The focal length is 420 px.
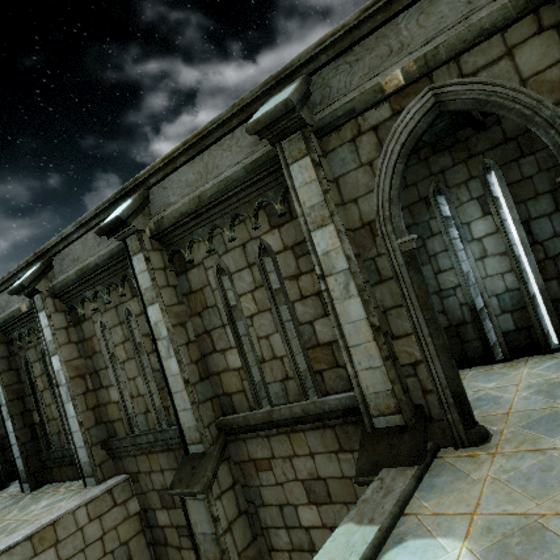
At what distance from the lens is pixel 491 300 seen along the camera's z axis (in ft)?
24.0

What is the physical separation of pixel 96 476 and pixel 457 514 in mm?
8175

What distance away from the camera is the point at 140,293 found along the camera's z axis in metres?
7.72

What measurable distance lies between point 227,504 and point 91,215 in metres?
5.85

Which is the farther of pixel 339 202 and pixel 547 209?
pixel 547 209

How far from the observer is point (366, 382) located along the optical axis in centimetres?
522

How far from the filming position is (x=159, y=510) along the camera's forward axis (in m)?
8.92

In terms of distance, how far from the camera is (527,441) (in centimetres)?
427

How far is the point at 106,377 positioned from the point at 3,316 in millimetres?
3831

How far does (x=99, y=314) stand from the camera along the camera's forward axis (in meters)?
9.40

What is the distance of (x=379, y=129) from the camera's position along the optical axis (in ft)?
15.9

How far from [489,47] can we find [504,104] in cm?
61

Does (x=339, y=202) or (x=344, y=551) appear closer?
(x=344, y=551)

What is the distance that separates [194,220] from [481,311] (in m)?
5.53

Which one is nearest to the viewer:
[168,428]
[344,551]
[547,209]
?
[344,551]

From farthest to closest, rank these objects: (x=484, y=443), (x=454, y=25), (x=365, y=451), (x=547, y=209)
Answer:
1. (x=547, y=209)
2. (x=365, y=451)
3. (x=484, y=443)
4. (x=454, y=25)

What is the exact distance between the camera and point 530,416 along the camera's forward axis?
480 cm

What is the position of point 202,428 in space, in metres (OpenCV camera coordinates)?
(-1.23, 2.43, 7.22)

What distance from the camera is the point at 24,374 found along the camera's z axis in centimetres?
1184

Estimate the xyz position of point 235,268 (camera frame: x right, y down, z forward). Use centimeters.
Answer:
(-68, -20, 687)

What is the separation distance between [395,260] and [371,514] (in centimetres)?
267

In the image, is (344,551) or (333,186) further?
(333,186)

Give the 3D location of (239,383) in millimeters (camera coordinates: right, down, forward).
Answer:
(-633, 1710, 7165)
